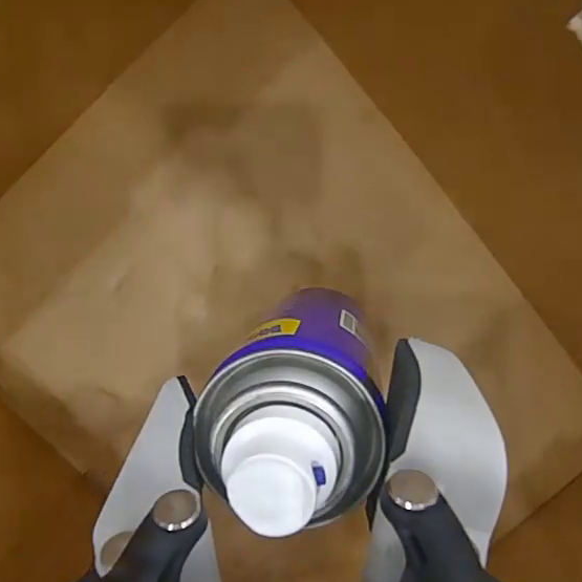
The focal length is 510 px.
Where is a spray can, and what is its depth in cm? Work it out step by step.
Location: (289, 417)
Endpoints: (193, 440), (379, 389)
Apparent span = sqrt((379 - 193)^2 + (440 - 389)^2) = 193 px
Actual span ≈ 4.0 cm
Distance = focal length * actual span / apparent span = 510 * 4.0 / 193 = 10.6 cm
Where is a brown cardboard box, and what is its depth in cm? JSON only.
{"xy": [57, 133], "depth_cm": 22.2}
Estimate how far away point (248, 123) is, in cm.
22.9
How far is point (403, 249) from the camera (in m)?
0.24
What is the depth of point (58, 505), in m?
0.23
